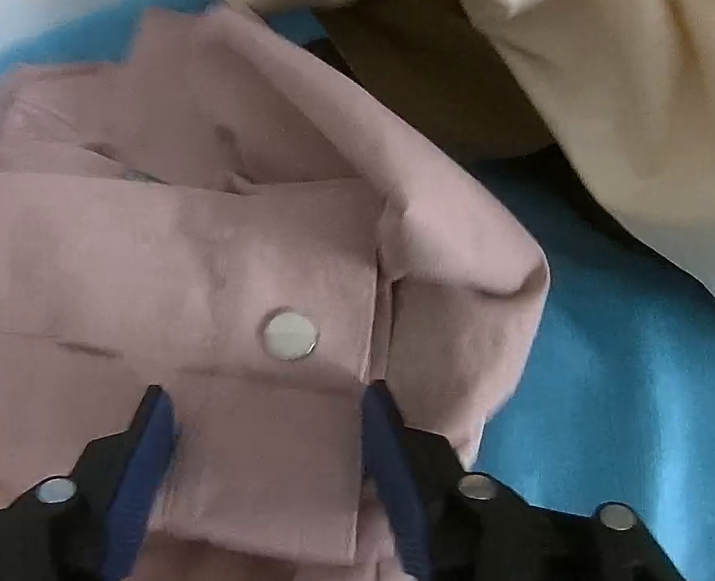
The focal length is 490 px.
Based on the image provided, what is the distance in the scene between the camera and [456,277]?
0.115 meters

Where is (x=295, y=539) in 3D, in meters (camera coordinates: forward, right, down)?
(0.095, -0.011, 0.053)

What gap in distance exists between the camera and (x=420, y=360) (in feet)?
0.380

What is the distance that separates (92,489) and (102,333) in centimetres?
6.1

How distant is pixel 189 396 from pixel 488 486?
7.2cm

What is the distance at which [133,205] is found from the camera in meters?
0.140

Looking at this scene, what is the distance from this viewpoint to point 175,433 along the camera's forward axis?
0.345ft

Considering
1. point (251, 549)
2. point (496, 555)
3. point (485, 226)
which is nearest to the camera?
point (496, 555)

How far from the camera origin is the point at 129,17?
27.4cm

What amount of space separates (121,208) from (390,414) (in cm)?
10.3

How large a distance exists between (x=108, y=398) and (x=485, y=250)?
0.099m

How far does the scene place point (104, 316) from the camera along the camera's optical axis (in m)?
0.122

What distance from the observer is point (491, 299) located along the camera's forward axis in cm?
11.7

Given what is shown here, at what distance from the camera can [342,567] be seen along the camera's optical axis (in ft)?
0.307

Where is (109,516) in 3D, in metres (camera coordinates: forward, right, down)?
(0.064, -0.037, 0.036)

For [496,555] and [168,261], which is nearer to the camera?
[496,555]

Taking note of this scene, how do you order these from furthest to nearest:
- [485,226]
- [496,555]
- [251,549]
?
[485,226]
[251,549]
[496,555]

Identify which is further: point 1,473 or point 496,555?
point 1,473

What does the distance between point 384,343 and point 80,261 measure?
0.091m

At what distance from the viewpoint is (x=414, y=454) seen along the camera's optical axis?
0.086 m

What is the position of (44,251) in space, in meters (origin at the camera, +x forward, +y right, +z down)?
(0.132, -0.097, -0.012)

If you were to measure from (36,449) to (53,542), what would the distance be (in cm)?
5.9

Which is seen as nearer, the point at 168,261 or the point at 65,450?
the point at 65,450
